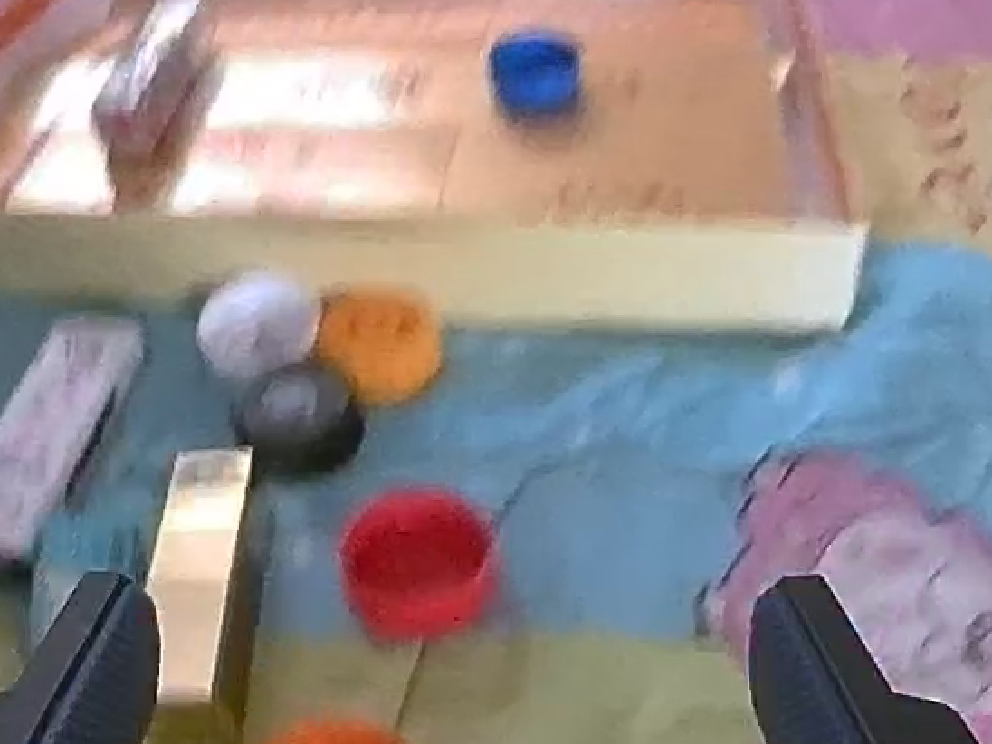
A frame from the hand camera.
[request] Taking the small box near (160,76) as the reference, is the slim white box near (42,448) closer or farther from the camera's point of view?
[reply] closer
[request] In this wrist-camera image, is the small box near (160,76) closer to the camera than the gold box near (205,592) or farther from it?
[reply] farther
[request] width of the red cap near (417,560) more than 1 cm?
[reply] yes
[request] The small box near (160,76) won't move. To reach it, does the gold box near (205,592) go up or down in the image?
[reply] up
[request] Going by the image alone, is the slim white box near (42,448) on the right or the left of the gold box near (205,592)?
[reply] left
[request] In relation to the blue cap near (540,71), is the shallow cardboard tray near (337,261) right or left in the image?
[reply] left
